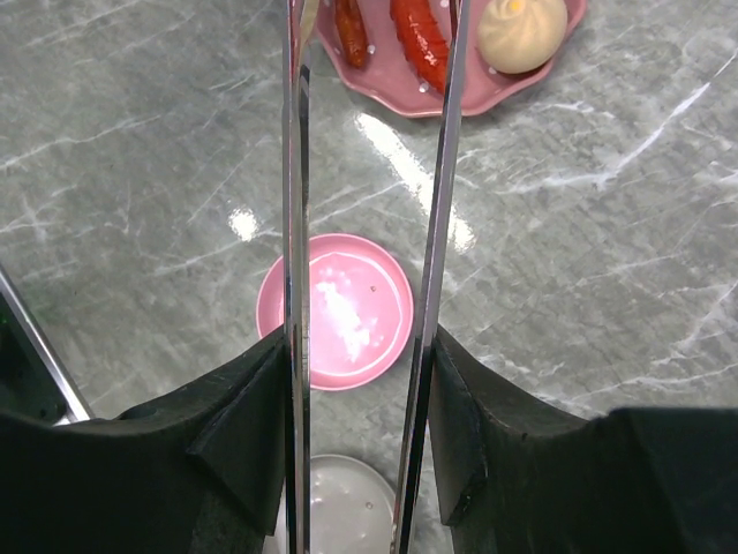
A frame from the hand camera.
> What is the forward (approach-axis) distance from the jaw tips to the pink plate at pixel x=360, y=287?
5.2 in
